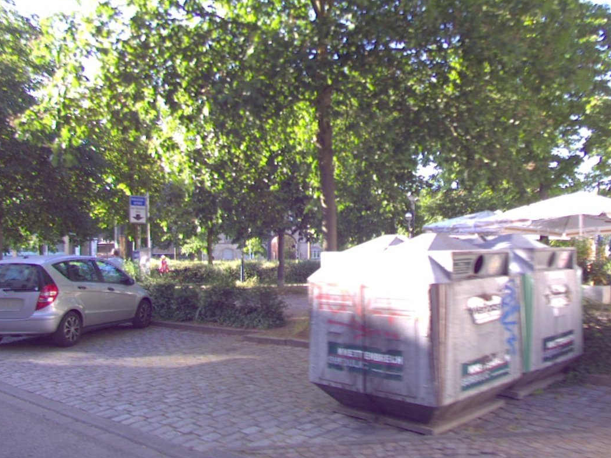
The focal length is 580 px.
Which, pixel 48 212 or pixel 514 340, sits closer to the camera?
pixel 514 340

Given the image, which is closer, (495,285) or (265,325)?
(495,285)

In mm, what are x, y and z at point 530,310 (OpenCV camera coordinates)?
(2190, 768, 5530)

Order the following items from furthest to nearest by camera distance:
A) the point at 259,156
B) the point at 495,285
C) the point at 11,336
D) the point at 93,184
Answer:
the point at 93,184 → the point at 259,156 → the point at 11,336 → the point at 495,285

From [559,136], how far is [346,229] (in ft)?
81.4

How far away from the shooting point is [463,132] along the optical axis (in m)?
7.63

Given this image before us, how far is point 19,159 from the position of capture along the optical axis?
1917cm

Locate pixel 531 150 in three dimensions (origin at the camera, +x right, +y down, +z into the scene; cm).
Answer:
(328, -111, 835)

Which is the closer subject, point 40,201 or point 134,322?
point 134,322

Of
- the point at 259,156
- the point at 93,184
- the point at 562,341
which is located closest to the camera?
the point at 562,341

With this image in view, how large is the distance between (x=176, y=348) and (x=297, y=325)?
2.73m

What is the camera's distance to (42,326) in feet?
32.2

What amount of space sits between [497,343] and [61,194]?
64.5 feet

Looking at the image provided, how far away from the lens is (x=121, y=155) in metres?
24.0

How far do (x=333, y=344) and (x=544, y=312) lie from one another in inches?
160

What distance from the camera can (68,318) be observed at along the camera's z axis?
10315 millimetres

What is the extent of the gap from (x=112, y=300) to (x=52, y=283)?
1677 millimetres

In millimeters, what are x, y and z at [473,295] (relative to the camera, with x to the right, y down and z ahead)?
(1410, 537, 4782)

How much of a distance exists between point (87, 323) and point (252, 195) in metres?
4.15

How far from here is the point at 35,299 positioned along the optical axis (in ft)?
32.7

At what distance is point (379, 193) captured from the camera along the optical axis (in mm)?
12653

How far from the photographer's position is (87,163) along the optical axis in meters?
21.3

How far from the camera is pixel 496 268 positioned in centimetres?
521
